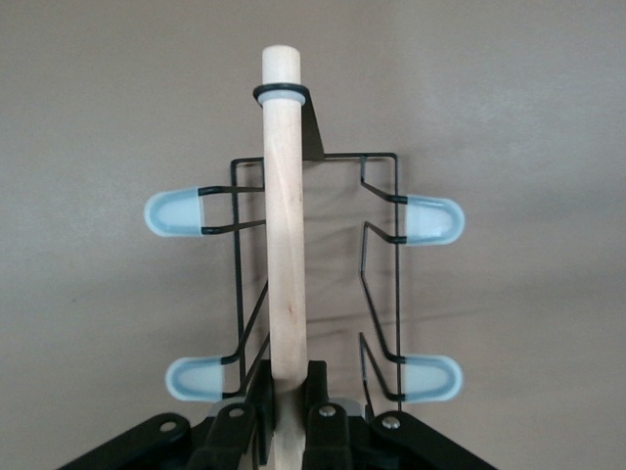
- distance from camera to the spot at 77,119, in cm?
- ~31.8 centimeters
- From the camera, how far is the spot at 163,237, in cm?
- ~32.3 centimeters
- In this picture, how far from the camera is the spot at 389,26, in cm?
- ~29.4 centimeters
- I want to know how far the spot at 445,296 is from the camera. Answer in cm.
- ~31.2 centimeters
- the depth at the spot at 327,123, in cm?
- ~30.5 centimeters
